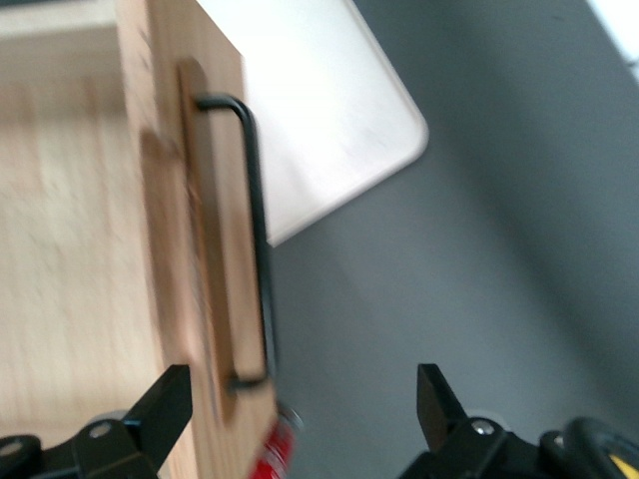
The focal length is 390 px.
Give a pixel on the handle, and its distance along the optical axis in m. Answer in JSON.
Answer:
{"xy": [261, 250], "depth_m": 0.216}

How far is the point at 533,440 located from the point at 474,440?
0.484 m

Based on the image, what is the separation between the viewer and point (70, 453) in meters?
0.095

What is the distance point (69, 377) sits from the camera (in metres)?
0.289

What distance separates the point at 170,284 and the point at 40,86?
0.662ft

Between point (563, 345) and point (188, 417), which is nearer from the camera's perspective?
point (188, 417)

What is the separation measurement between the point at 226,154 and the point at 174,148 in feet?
0.171

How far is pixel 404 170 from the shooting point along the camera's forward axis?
1.490ft

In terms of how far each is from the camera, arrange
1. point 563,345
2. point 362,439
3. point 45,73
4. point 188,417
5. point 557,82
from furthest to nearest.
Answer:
point 362,439 > point 563,345 > point 557,82 > point 45,73 > point 188,417

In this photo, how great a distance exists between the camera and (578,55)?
0.414m

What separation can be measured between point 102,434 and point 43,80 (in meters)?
0.260

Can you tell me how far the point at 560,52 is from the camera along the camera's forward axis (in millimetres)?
416

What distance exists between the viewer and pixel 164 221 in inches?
6.51

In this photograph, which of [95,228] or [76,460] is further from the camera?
[95,228]

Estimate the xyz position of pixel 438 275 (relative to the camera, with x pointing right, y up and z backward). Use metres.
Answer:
(0.138, -0.043, -0.463)

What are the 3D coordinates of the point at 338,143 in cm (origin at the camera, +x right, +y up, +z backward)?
(1.8, 11.6, -46.0)

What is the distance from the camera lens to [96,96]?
0.257m

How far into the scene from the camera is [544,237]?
441 mm
